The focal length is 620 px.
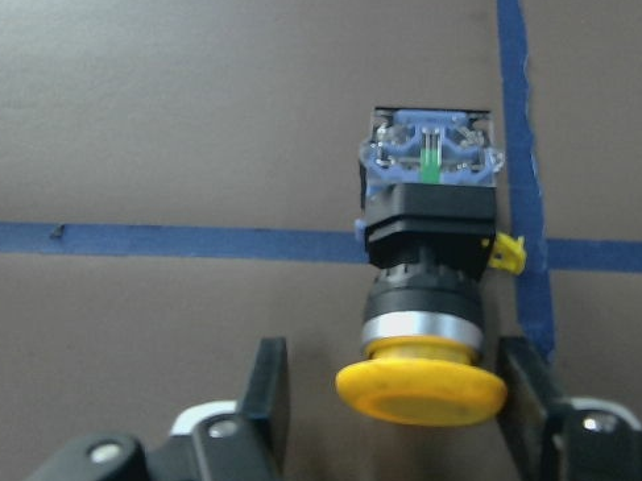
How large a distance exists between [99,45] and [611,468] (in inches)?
7.97

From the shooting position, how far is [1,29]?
22.4 cm

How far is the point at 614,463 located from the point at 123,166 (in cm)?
15.8

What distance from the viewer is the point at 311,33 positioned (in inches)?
8.42

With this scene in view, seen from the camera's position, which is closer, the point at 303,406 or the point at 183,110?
the point at 303,406

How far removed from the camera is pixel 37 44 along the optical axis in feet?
0.722

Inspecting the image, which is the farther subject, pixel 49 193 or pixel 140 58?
pixel 140 58

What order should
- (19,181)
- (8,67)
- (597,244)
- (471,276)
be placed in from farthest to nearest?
(8,67) → (19,181) → (597,244) → (471,276)

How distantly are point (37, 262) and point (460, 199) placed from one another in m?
0.123

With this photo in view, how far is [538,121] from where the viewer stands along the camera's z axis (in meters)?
0.192

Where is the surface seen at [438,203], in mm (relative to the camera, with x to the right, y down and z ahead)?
(28, -9, 148)

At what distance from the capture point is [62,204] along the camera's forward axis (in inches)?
7.52

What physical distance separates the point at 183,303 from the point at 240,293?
1.6 centimetres

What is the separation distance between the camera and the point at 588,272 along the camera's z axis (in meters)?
0.170

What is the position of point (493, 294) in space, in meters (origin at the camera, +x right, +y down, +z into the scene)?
(0.048, 0.015, 0.170)

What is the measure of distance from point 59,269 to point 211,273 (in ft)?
0.146

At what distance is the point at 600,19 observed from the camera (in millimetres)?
209

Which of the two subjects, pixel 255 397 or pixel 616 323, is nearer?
pixel 255 397

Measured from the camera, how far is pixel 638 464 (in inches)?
3.78

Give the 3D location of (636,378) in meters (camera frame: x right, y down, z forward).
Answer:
(0.082, 0.036, 0.157)

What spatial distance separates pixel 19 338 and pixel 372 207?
104 millimetres

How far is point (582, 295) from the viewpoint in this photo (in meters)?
0.168

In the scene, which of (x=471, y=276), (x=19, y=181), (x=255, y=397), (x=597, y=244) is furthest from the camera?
(x=19, y=181)
